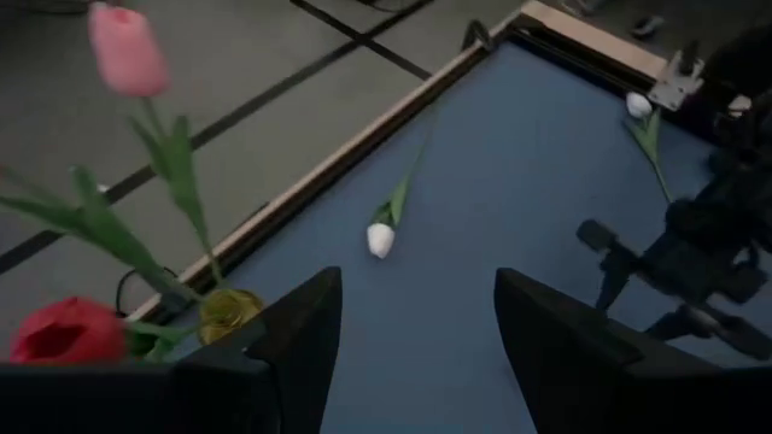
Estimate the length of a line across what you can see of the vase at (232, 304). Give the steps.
Real span ≈ 5.4 cm
Opposite edges: (199, 325), (252, 293)
Apparent span = √((252 − 199)² + (325 − 293)²) = 62 px
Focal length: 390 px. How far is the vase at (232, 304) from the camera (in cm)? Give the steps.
Distance from the camera = focal length × real span / apparent span = 390 × 5.4 / 62 = 34.0 cm
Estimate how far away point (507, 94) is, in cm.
69.6
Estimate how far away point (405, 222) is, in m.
0.53
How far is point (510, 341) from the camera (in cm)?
9.5
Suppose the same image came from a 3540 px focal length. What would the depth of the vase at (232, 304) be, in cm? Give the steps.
Distance from the camera = focal length × real span / apparent span = 3540 × 5.4 / 62 = 308.3 cm
